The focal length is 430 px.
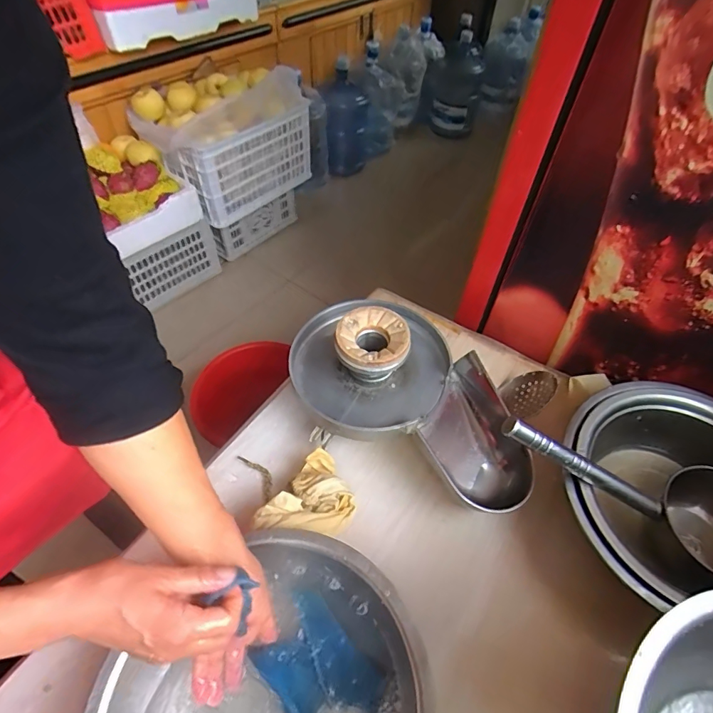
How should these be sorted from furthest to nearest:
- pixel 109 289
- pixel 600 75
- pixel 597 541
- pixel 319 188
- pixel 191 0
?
pixel 319 188
pixel 191 0
pixel 600 75
pixel 597 541
pixel 109 289

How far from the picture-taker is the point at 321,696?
17.05 inches

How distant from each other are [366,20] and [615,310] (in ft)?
6.304

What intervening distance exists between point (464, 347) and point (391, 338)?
22.7 cm

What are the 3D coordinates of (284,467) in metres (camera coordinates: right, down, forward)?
(-0.103, 0.161, 0.621)

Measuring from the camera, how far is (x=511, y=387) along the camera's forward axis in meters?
0.715

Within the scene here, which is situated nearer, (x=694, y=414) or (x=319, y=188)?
(x=694, y=414)

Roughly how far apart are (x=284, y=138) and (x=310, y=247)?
0.385 m

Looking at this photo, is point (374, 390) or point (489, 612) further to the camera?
point (374, 390)

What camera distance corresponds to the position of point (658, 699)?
336 millimetres

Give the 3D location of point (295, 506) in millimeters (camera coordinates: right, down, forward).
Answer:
(-75, 189, 534)

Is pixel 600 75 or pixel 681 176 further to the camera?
pixel 600 75

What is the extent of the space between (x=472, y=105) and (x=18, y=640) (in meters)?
2.529

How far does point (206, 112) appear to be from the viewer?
134.0 cm

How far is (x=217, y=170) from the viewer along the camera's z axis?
1353mm

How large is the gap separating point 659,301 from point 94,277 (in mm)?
696

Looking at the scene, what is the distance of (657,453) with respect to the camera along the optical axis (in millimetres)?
644

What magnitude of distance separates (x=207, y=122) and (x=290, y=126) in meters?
0.325

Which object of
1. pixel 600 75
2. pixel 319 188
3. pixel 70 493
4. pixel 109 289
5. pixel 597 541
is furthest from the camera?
pixel 319 188

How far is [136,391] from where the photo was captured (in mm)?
317

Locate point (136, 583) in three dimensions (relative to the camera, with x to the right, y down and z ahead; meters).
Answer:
(-0.166, 0.172, 0.326)

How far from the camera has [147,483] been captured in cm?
34.4

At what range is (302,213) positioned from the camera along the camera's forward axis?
1.785m
